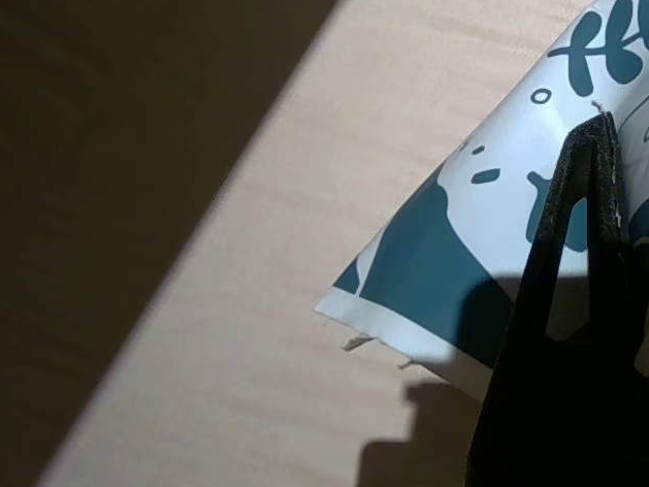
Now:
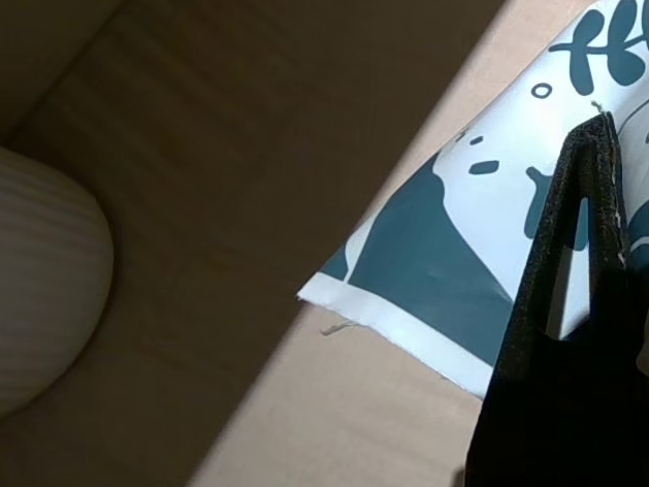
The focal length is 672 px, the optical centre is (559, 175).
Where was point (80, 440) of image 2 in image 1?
out of view
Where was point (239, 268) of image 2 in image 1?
[83, 236]
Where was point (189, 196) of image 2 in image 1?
[10, 157]
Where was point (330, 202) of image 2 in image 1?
[192, 154]
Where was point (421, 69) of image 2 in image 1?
[292, 2]
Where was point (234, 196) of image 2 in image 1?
[70, 154]
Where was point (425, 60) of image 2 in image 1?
out of view
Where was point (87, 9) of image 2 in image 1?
out of view
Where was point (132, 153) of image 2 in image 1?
out of view
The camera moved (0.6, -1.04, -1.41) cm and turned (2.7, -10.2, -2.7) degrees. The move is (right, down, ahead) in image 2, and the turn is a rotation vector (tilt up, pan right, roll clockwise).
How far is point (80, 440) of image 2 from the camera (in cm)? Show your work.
Same point in image 1: out of view, so can't triangulate
Estimated depth: about 21.9 cm
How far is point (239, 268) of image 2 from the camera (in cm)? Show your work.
Same point in image 1: (83, 236)
Lens distortion: small
Corrected for the turn = (83, 236) rotated by (-2.7, 10.2, 2.7) degrees = (240, 243)
Disparity in y = 243 - 268 = -25 px
Pixels from centre = 243 - 175 = 68 px
Depth = (focal length * move down - pixels from centre * move ahead) / disparity = (672 * (-1.04) - 68 * (-1.41)) / (-25) = (-698.88 - (-95.88)) / (-25) = -603 / (-25) = 24.1 cm
